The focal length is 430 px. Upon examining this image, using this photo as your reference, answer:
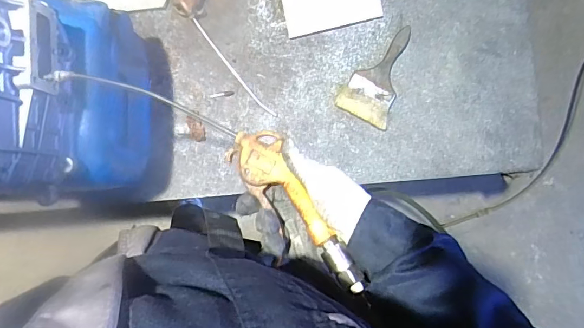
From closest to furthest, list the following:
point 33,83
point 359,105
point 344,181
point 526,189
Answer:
point 344,181
point 33,83
point 359,105
point 526,189

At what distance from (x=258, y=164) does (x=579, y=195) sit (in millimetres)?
1163

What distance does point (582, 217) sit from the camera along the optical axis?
4.018ft

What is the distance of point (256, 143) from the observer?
1.405ft

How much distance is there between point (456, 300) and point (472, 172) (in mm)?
546

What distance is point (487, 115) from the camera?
2.704 ft

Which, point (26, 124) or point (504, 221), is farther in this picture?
point (504, 221)

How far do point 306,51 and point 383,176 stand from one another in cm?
28.2

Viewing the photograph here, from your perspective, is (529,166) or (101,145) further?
(529,166)

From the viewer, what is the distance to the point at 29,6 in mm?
501

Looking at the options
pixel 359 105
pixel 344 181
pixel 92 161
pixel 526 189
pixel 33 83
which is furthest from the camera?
pixel 526 189

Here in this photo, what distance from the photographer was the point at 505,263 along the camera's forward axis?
49.02 inches

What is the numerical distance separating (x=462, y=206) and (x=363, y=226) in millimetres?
964

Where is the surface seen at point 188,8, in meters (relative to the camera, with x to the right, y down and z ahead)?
(-0.195, -0.292, 0.813)

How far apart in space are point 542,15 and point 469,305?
4.069ft

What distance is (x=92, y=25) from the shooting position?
60.2cm

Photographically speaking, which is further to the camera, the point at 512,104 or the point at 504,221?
the point at 504,221

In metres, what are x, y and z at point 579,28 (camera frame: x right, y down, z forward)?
(0.811, -0.382, 1.217)

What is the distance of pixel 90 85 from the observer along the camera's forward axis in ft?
1.956

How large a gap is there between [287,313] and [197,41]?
71.1cm

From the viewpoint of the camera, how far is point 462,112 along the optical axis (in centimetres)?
82.5

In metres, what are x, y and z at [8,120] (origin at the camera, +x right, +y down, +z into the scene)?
(-0.324, -0.050, 0.493)

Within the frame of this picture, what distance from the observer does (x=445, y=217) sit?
4.122ft
